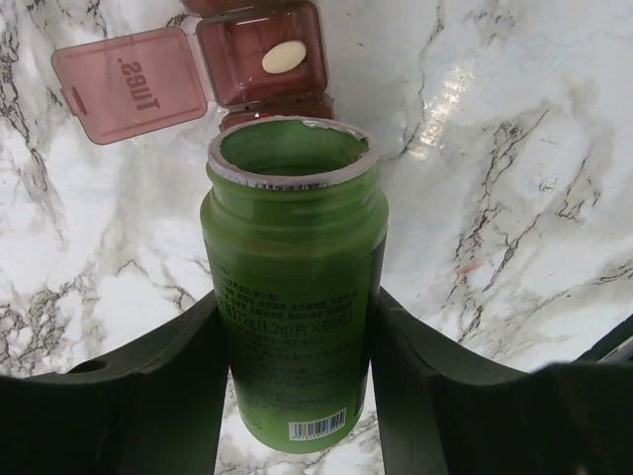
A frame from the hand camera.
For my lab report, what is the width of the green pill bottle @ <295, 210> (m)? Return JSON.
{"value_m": 0.045}
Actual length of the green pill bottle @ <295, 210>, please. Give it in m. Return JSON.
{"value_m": 0.106}
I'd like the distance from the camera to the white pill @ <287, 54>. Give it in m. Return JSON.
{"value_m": 0.131}
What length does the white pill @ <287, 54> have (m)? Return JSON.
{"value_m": 0.016}
